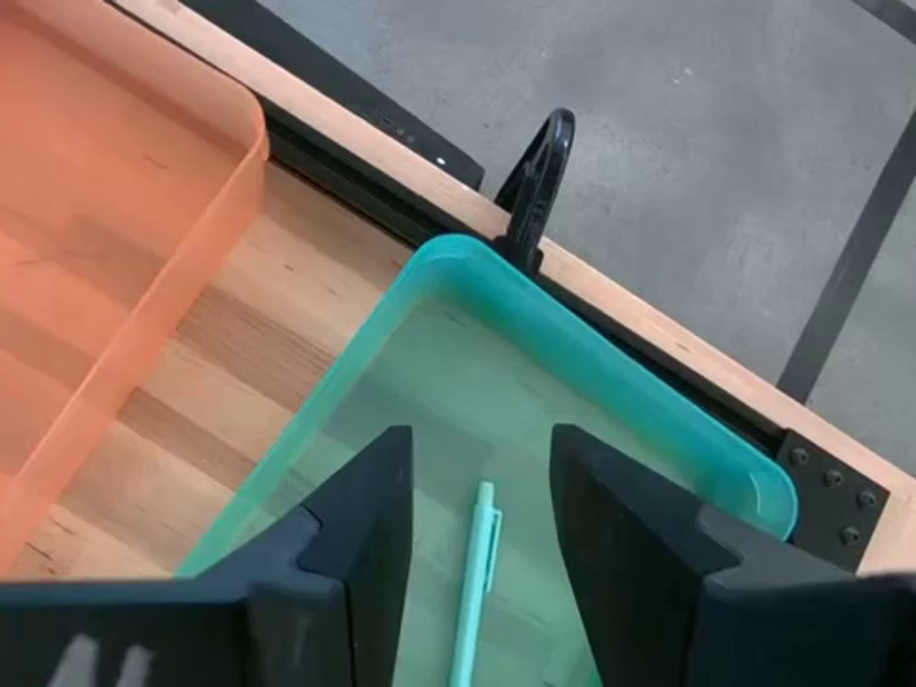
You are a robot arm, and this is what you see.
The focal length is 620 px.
For the arm to point straight at the teal pen at (x=476, y=571), its up/down shift in the gripper's own frame is 14.4 cm down.
The along-axis distance from the fingertips to the black clamp at (x=535, y=172) works out to 20.4 cm.
In the plane at right angles to the fingers, the tool must move to align with the black clamp at (x=535, y=172) by 3.8 cm right and 3.0 cm up.
In the gripper's forward direction, the gap from the tips to the teal pen at (x=476, y=571) measures 13.7 cm.
